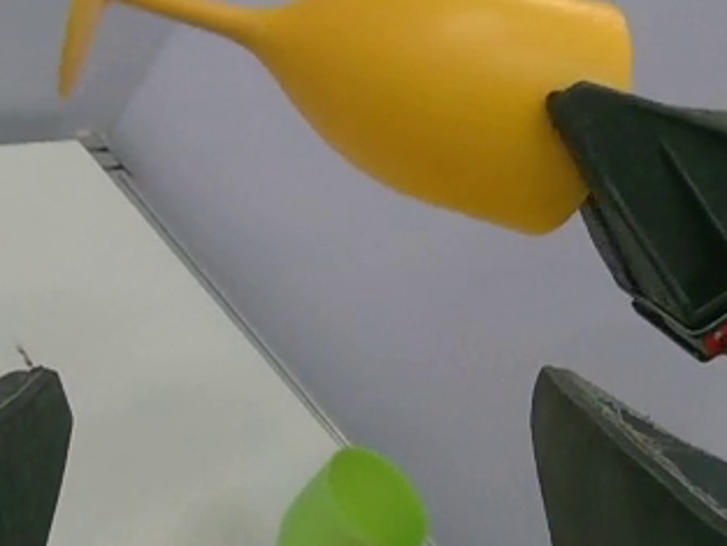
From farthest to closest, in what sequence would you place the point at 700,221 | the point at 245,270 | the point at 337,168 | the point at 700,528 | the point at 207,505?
the point at 245,270
the point at 337,168
the point at 207,505
the point at 700,221
the point at 700,528

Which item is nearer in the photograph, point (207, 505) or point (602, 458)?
point (602, 458)

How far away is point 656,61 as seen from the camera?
0.79m

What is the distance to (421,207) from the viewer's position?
0.89 metres

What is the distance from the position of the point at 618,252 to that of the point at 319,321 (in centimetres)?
67.9

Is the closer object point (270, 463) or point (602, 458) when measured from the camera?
point (602, 458)

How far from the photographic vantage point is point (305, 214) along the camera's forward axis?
0.95 meters

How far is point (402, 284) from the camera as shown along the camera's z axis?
0.91m

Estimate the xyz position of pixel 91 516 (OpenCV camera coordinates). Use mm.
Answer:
(-199, 178, 654)

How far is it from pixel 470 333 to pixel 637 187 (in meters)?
0.61

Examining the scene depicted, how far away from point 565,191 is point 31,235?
25.80 inches

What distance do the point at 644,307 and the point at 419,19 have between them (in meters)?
0.12

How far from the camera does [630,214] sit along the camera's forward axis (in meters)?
0.28

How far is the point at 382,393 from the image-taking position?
0.94 metres

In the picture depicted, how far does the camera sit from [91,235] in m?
0.89

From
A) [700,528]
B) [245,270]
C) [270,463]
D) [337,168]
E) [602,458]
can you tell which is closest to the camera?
[700,528]

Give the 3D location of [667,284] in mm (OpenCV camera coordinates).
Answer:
(93, 4, 281)

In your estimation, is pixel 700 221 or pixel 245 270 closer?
pixel 700 221

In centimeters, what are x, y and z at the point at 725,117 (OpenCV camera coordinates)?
(11.1, -4.8, 28.4)

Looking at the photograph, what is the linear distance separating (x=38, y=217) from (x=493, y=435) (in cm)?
48.5

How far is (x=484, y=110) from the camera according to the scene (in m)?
0.28

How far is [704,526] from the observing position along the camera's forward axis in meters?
0.08
